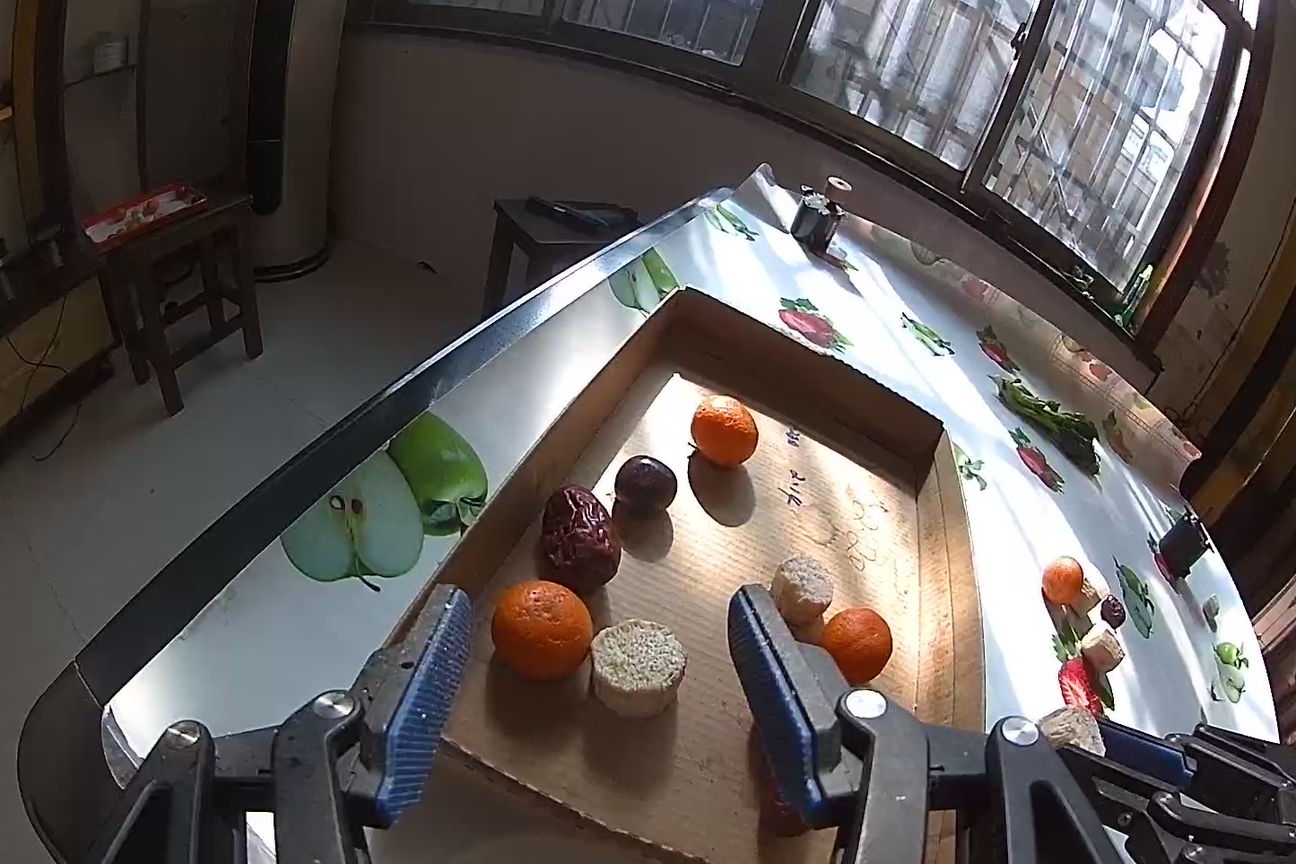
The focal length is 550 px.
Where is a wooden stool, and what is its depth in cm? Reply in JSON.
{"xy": [212, 230], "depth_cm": 96.7}
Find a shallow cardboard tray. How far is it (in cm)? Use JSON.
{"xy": [850, 481], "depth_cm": 30.0}
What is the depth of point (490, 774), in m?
0.118
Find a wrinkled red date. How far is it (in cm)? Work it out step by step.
Position in the image: (576, 542)
Opposite edges: (540, 539), (618, 539)
Apparent size = 618 − 540 = 78 px
True size ≈ 2.9 cm
Distance from the camera = focal length × true size / apparent size = 550 × 2.9 / 78 = 20.4 cm
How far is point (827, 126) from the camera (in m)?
1.171
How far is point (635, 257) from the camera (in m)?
0.381
